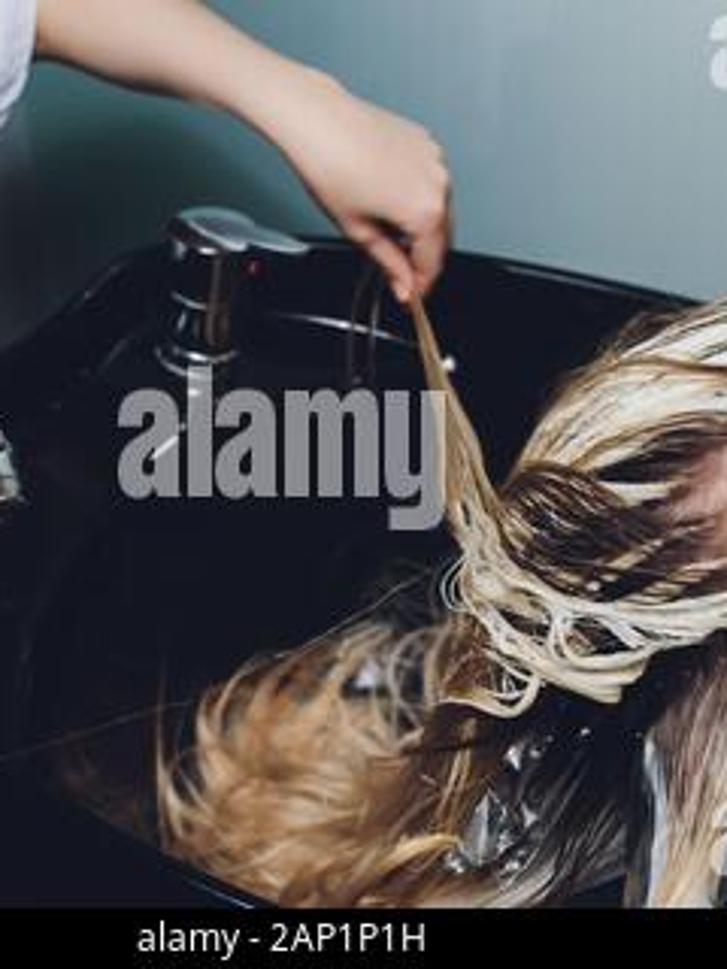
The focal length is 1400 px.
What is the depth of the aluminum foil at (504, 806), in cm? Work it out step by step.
Opposite edges: (547, 735), (471, 875)
Physical size ≈ 8.2 cm
Size in the image = √((547 - 471)² + (875 - 735)²) = 159 px
Distance = focal length × physical size / size in the image = 1400 × 8.2 / 159 = 72.2 cm
